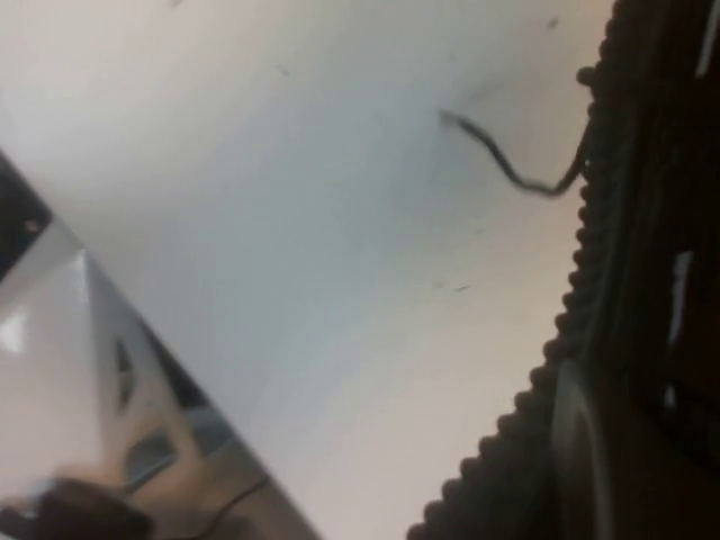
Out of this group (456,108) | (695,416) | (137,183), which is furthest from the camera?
(137,183)

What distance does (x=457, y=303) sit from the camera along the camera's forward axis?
0.316 meters

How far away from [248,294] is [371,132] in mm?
103

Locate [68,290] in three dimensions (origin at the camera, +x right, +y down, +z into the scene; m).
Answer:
(-0.155, 0.007, 0.375)

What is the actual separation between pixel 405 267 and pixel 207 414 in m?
0.127

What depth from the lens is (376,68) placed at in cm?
33.2

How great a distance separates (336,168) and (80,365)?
0.176m

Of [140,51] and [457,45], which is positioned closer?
[457,45]

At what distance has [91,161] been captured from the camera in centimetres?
37.7

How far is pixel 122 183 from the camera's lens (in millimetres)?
370

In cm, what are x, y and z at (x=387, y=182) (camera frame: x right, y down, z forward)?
(1.8, -4.6, 32.8)

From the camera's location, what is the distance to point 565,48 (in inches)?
12.07

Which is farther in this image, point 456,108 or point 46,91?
point 46,91

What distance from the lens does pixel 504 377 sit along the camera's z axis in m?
0.309

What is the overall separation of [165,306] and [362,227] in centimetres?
11.4

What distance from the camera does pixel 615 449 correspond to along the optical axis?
0.283 feet

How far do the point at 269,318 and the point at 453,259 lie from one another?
0.320 feet

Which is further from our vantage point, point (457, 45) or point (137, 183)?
point (137, 183)

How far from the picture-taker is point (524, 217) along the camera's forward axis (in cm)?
30.9

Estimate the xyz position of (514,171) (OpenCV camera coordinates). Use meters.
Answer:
(0.075, -0.049, 0.311)

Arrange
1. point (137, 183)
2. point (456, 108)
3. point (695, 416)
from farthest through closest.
1. point (137, 183)
2. point (456, 108)
3. point (695, 416)

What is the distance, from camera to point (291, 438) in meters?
0.336

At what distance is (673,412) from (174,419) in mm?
297
